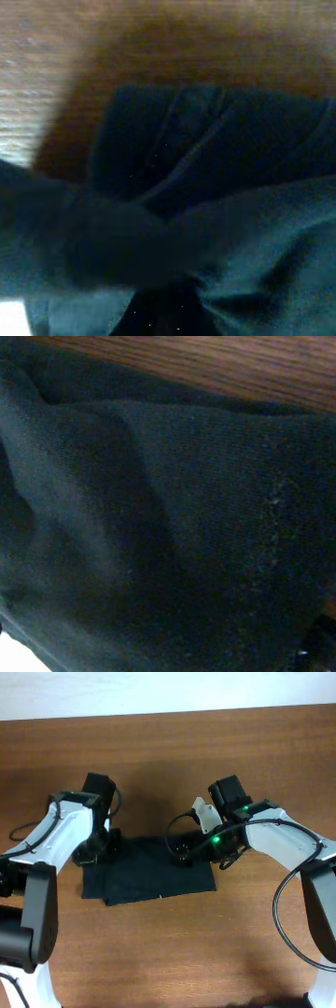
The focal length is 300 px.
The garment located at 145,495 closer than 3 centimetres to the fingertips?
No
